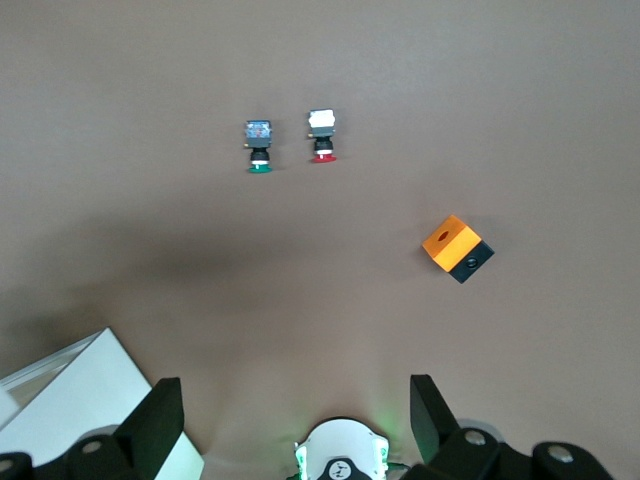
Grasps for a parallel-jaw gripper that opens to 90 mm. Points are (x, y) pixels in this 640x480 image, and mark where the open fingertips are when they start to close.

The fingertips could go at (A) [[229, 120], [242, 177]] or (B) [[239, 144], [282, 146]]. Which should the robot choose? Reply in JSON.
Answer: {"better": "B", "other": "misses"}

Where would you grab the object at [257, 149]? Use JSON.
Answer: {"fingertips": [[243, 145], [278, 146]]}

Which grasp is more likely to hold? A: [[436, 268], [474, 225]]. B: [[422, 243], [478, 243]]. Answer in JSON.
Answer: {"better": "A", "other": "finger_hits_object"}

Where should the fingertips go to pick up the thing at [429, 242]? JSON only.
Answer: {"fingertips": [[440, 270], [472, 224]]}

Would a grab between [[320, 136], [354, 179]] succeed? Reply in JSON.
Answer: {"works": false, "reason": "finger_hits_object"}

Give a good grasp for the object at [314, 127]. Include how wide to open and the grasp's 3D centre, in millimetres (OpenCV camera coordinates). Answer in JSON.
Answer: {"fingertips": [[305, 137], [339, 135]], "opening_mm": 53, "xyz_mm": [0, -164, 604]}

